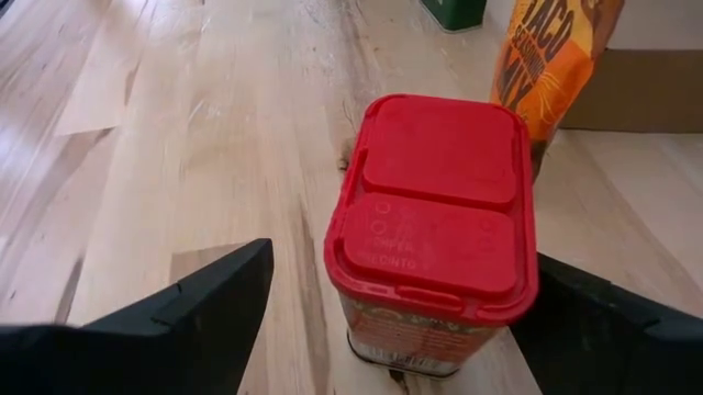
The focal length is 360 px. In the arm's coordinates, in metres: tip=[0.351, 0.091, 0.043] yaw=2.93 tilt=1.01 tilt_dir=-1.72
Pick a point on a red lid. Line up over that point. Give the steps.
Red lid: at (431, 254)
Spot straight below the gripper: (386, 259)
Gap right in the image ≈ 0.009 m
Gap up in the image ≈ -0.014 m
Image right, in the arm's axes = (cos(yaw), sin(yaw)) = (cos(2.93), sin(2.93)) = (-0.978, 0.210)
Image up, in the arm's axes = (-sin(yaw), cos(yaw)) = (-0.210, -0.978)
Move = gap right × image right + gap up × image up = 0.009 × (-0.978, 0.210) + (-0.014) × (-0.210, -0.978) = (-0.006, 0.016) m
Target = tip + move = (0.351, 0.091) + (-0.006, 0.016) = (0.345, 0.107) m
Distance to move = √((-0.006)² + 0.016²) = 0.017 m
Lined up to begin with (within 0.02 m)? 0.017 < 0.02, so yes
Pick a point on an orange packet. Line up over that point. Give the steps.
Orange packet: at (560, 29)
Spot straight below the gripper: (386, 259)
Gap right in the image ≈ 0.063 m
Gap up in the image ≈ 0.067 m
Image right, in the arm's axes = (cos(yaw), sin(yaw)) = (cos(2.93), sin(2.93)) = (-0.978, 0.210)
Image up, in the arm's axes = (-sin(yaw), cos(yaw)) = (-0.210, -0.978)
Move = gap right × image right + gap up × image up = 0.063 × (-0.978, 0.210) + 0.067 × (-0.210, -0.978) = (-0.076, -0.052) m
Target = tip + move = (0.351, 0.091) + (-0.076, -0.052) = (0.275, 0.039) m
Distance to move = √((-0.076)² + (-0.052)²) = 0.092 m
Lined up to begin with (within 0.02 m)? 0.092 ≥ 0.02, so no
